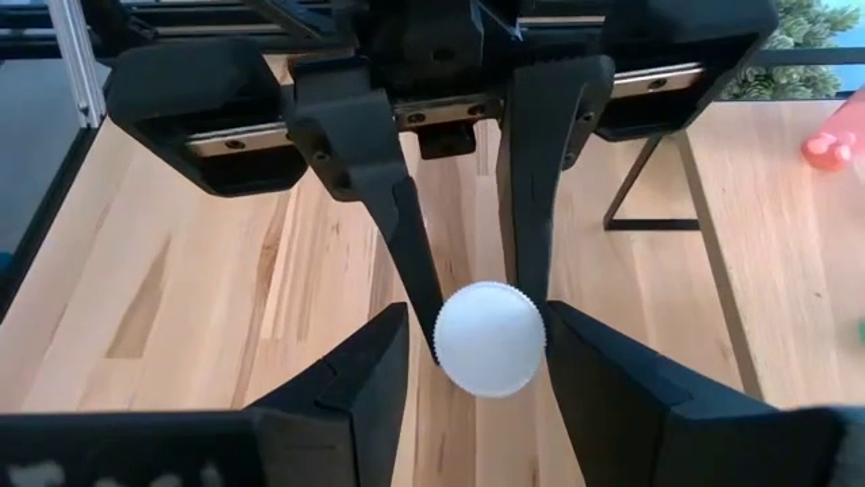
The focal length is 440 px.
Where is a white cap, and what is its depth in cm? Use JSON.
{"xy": [488, 336], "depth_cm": 10.0}
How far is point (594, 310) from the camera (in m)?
0.35
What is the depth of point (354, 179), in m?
0.12
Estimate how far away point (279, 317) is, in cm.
36.3
